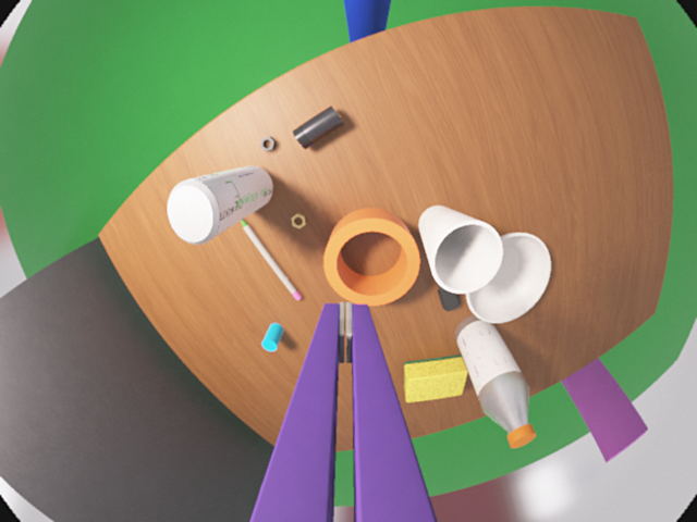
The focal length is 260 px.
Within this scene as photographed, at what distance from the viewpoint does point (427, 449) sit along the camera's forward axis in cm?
194.1

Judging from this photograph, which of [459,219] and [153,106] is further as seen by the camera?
[153,106]

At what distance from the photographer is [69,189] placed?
3.535ft

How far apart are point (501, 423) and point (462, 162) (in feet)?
0.988

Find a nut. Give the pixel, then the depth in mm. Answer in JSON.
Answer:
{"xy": [294, 220], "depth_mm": 303}

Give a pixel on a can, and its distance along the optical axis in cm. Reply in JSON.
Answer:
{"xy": [217, 201], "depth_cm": 17.2}

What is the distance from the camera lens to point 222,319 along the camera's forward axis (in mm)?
383

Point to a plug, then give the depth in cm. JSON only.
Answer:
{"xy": [448, 299], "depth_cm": 32.6}

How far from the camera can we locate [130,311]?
41.1 cm

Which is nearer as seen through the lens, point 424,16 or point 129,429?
point 129,429

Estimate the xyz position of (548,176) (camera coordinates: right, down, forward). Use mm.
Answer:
(265, -112, 262)

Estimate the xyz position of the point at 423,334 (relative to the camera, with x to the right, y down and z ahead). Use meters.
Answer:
(0.112, 0.110, 0.370)

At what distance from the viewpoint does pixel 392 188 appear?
0.944ft

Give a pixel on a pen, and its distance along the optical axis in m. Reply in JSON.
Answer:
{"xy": [270, 260], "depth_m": 0.324}

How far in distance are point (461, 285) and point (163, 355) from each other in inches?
23.46

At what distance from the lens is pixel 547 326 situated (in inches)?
14.12

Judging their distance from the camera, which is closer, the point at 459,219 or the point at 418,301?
the point at 459,219

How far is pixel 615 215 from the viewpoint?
26.7cm

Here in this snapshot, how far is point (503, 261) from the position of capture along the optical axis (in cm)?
31.1

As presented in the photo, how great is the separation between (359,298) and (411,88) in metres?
0.246

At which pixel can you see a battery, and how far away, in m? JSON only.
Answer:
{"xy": [318, 127], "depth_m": 0.241}

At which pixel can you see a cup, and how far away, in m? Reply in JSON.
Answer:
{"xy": [460, 249], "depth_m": 0.272}

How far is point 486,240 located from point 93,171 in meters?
2.032
